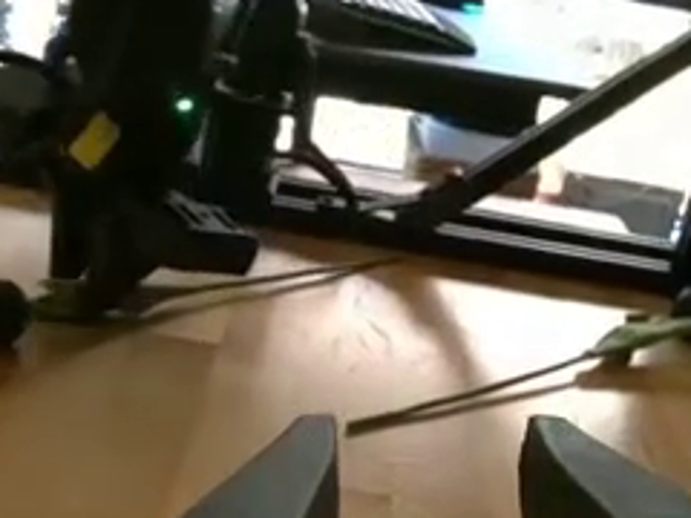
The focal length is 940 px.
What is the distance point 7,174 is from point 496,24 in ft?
3.144

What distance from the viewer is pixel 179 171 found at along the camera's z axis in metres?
0.455

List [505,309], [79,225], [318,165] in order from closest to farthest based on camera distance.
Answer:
[79,225]
[505,309]
[318,165]

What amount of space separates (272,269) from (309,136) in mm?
153

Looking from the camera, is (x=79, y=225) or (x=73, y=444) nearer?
(x=73, y=444)

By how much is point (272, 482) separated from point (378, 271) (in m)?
0.583

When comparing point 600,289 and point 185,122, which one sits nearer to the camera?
point 185,122

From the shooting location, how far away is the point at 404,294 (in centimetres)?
63.8

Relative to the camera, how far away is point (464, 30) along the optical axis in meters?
1.339

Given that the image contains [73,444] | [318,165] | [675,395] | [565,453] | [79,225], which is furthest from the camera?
[318,165]

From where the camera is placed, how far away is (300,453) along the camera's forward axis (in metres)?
0.093

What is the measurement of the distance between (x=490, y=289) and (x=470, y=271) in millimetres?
33

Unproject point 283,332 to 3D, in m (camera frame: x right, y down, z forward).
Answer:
(-0.037, 0.044, 0.556)

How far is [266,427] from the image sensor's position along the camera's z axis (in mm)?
457

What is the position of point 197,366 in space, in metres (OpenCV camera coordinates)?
(-0.080, 0.058, 0.498)

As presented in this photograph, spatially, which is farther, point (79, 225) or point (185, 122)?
point (79, 225)

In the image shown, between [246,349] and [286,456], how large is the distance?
1.433 feet

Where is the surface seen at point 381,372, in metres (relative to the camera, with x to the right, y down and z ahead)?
(0.020, 0.065, 0.532)

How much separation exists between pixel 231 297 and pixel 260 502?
508mm

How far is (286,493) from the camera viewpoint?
8.1 centimetres

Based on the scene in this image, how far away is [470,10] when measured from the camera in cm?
153.8

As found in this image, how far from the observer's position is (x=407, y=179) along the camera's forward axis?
0.770 m

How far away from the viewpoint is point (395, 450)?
459 mm
